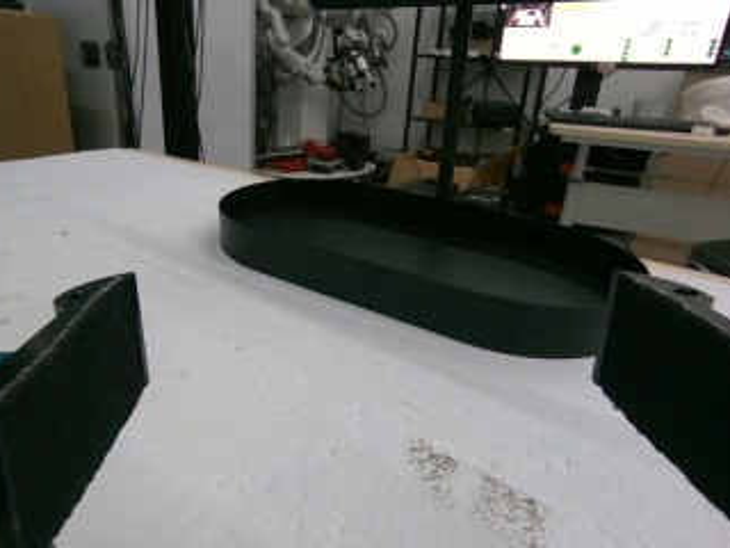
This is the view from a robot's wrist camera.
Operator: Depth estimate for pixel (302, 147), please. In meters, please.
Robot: roughly 3.386 meters
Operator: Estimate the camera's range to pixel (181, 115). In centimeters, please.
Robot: roughly 148.2 centimeters
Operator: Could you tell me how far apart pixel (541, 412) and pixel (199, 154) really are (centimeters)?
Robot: roughly 161.8 centimeters
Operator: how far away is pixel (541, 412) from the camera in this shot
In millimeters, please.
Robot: roughly 216 millimeters
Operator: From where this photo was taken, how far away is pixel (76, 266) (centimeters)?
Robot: roughly 31.2 centimeters
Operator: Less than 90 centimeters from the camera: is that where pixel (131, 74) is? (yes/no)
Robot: no
